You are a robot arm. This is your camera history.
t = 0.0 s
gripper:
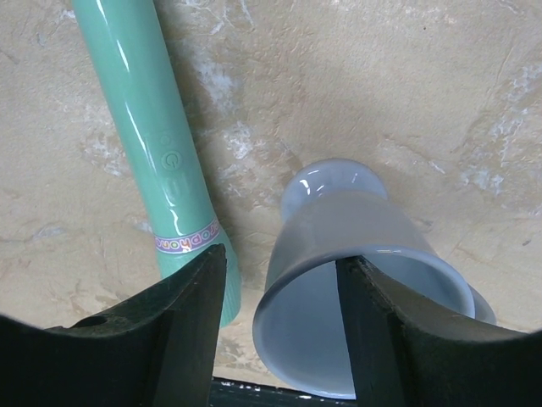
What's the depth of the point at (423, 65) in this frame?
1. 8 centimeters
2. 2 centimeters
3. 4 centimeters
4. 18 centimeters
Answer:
4
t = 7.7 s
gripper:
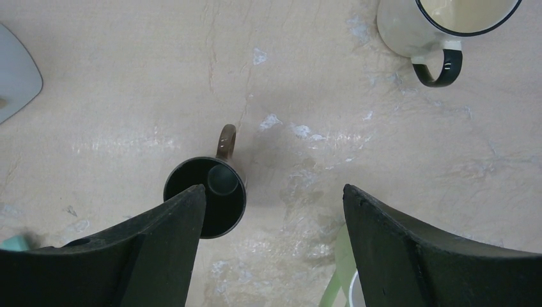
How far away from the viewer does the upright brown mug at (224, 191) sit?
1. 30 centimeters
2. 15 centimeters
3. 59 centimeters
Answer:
1
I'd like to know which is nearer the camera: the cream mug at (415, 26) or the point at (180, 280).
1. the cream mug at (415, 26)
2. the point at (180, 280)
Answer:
2
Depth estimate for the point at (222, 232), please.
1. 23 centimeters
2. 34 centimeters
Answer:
1
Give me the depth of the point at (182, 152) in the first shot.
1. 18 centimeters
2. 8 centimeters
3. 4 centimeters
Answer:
1
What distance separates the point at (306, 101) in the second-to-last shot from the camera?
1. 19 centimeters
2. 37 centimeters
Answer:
1
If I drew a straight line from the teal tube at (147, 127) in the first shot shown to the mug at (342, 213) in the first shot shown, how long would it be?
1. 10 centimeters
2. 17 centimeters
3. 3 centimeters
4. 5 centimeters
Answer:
1
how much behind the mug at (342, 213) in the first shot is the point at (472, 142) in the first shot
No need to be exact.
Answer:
4 centimeters.
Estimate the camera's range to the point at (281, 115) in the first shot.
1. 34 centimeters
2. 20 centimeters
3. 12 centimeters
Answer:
2
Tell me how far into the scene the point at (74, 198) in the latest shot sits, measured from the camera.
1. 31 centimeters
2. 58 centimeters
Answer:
1
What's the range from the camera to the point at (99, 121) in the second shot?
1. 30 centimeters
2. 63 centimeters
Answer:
1
